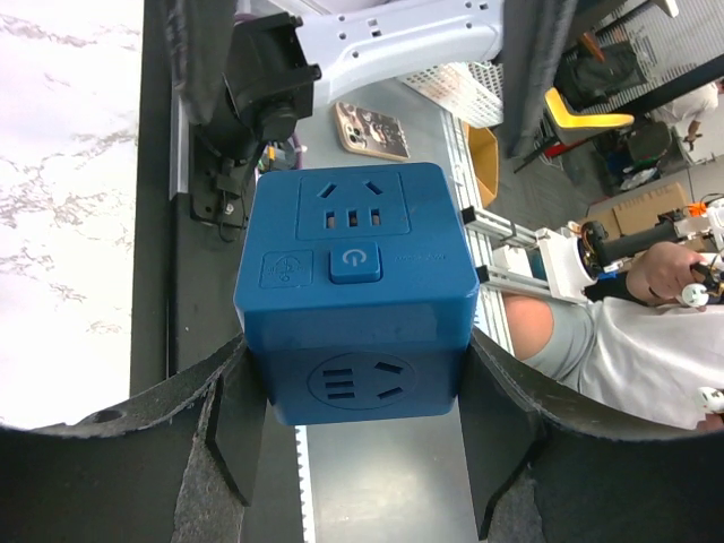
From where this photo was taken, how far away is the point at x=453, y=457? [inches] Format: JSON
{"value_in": 23.0}
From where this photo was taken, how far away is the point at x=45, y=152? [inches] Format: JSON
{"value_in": 13.8}
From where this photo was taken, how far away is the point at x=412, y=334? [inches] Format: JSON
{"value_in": 4.3}
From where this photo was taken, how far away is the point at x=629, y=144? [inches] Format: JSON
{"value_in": 163.2}
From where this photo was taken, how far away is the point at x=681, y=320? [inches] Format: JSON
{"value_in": 35.4}
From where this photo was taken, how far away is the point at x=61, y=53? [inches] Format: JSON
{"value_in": 15.1}
